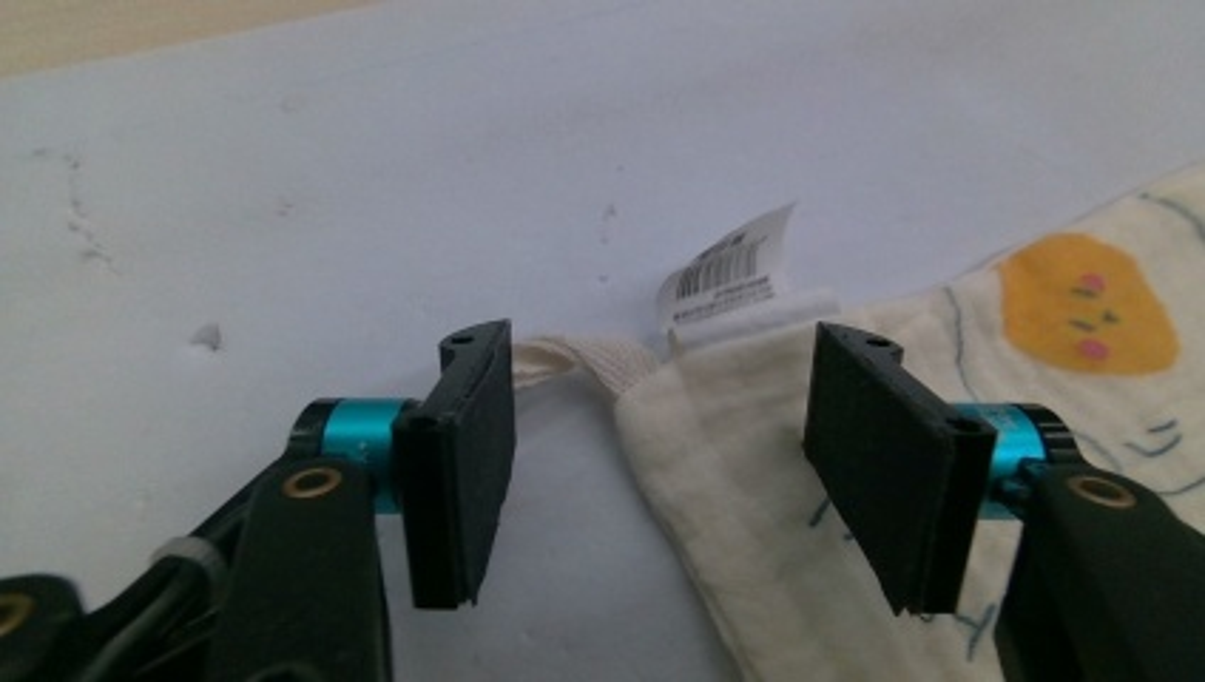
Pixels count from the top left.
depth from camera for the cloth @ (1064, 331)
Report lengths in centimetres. The camera is 12.7 centimetres from the cloth @ (1064, 331).
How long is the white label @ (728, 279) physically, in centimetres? Probably 2.5 centimetres.
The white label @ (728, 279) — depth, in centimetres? Close to 10.7 centimetres.
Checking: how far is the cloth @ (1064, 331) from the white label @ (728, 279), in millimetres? approx 77 millimetres
